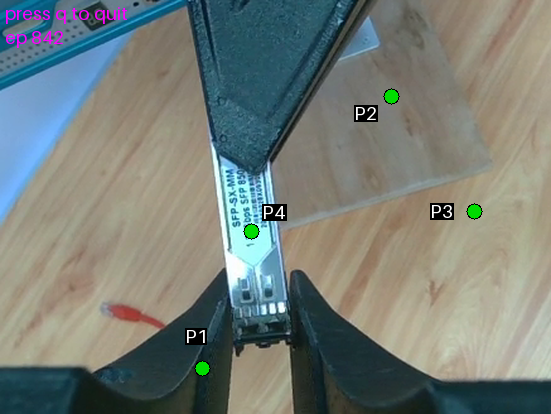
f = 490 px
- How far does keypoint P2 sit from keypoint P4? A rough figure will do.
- about 17 inches
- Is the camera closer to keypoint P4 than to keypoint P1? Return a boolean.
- false
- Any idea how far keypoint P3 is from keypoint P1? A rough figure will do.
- about 17 inches
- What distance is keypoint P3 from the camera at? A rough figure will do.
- about 18 inches
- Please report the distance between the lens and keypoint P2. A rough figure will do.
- about 20 inches
